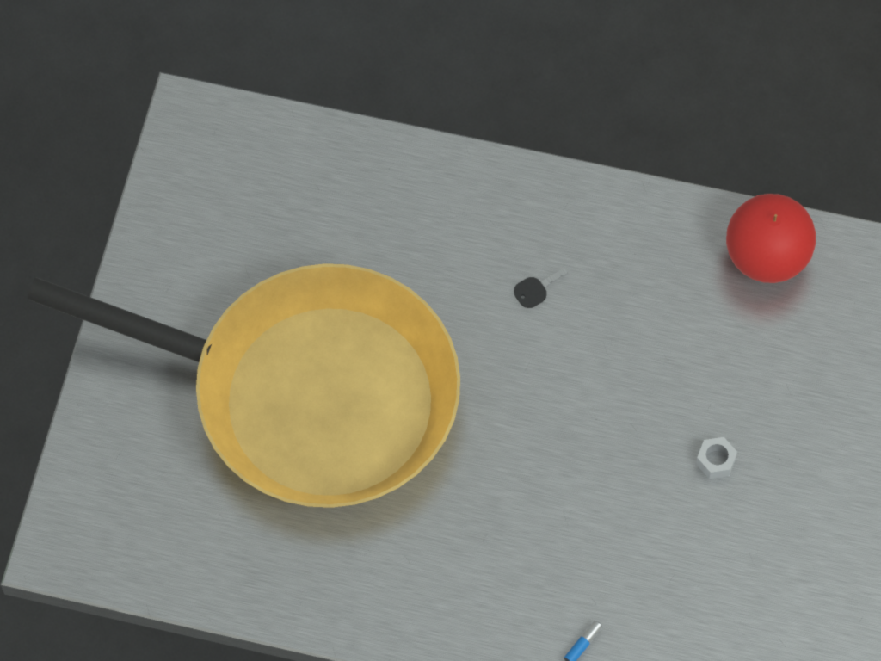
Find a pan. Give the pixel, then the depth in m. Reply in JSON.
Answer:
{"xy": [311, 379], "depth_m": 2.920}

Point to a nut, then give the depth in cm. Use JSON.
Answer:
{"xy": [718, 447], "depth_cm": 288.4}

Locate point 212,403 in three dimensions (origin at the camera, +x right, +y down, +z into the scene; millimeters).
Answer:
(-208, 66, 2885)

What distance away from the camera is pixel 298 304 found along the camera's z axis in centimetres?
294.1

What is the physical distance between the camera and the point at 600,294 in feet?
9.70

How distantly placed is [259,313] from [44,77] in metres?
0.94

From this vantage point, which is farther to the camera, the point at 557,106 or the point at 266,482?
the point at 557,106

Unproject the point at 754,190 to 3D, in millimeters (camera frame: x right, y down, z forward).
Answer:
(367, -164, 3706)

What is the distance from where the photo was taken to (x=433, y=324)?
290.4cm

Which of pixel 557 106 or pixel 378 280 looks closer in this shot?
pixel 378 280

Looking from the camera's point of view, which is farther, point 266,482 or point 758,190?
point 758,190

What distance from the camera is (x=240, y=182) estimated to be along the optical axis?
3.01 metres

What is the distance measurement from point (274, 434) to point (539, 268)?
0.975 feet

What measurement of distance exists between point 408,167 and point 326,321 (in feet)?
0.59

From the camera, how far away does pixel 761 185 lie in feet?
12.17

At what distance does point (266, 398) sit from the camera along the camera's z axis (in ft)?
9.56

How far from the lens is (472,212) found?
2993 millimetres

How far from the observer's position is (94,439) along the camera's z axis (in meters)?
2.90

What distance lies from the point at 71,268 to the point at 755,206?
41.06 inches
